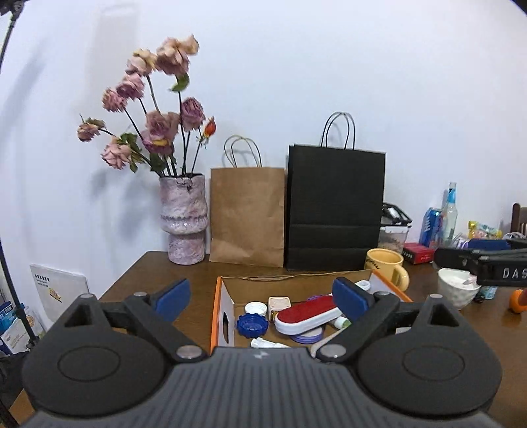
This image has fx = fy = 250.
the brown bag at pixel (246,197) est. width (centimetres): 20.4
the brown bag at pixel (246,197) actual length (centimetres): 35.3
the black bag at pixel (335,188)/the yellow mug closer to camera: yellow mug
the brown bag at pixel (246,197) camera depth (centimetres): 65.7
